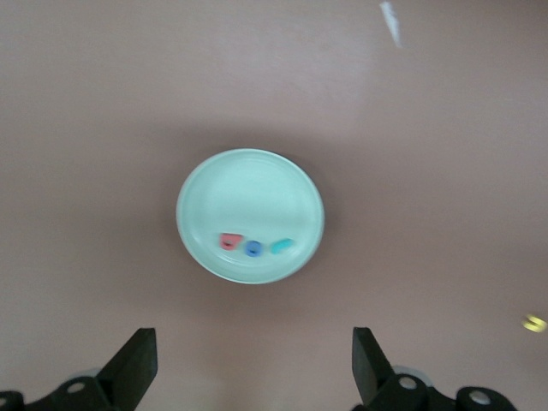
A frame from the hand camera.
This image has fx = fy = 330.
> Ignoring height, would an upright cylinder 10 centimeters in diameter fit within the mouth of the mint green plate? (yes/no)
yes
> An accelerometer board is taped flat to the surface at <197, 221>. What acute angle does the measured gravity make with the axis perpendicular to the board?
22°
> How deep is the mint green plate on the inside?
2 centimeters
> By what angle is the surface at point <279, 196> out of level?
3°
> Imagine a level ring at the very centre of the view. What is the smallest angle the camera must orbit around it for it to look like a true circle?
19°
